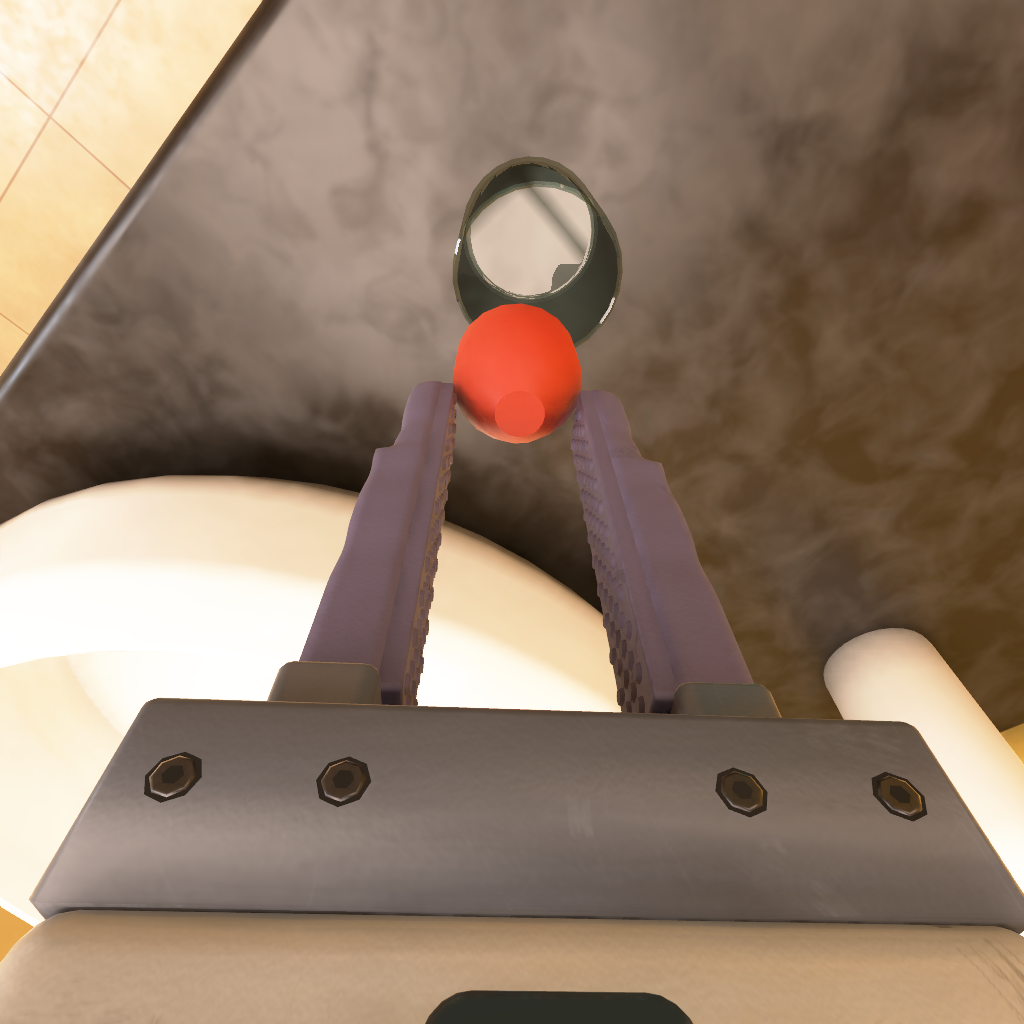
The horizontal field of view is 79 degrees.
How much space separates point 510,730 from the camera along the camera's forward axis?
6.2 cm

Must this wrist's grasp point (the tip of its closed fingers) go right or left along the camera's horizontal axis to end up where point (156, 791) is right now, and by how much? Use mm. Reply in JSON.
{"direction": "left", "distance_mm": 32}

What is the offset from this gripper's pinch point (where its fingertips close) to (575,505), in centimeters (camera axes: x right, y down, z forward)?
(4.5, 2.2, 27.5)

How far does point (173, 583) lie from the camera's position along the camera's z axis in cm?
30.0

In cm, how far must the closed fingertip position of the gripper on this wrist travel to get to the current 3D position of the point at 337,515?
21.2

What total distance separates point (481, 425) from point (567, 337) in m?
0.033

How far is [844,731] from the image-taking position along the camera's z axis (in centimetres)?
6.4

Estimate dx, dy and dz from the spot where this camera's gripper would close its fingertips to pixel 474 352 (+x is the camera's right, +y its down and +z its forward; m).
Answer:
(-0.010, -0.013, -0.015)

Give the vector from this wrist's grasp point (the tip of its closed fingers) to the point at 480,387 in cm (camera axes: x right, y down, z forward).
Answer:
(-0.8, -0.4, -1.8)

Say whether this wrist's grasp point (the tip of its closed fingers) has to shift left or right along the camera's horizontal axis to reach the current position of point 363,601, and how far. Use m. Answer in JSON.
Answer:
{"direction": "left", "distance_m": 0.022}

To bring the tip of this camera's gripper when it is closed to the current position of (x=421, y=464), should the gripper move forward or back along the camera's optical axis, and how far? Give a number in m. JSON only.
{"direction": "back", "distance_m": 0.043}

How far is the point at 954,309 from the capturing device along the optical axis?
1.195 ft

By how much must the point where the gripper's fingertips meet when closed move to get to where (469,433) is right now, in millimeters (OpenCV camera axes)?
(-29, -26, 242)

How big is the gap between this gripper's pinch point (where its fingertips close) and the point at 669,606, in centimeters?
8.7

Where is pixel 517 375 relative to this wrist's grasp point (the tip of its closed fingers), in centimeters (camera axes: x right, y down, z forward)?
(0.1, -0.6, -2.2)

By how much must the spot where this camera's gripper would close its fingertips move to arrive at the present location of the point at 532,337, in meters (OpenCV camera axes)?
(0.004, -0.016, -0.017)

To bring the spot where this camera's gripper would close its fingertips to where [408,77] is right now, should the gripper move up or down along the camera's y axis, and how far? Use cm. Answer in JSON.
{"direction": "up", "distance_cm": 18.4}

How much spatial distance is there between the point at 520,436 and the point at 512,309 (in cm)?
3.6

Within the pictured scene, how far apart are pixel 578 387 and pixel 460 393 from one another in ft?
0.100

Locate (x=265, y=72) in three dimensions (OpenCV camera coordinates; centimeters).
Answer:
(-11.9, -21.2, 29.6)
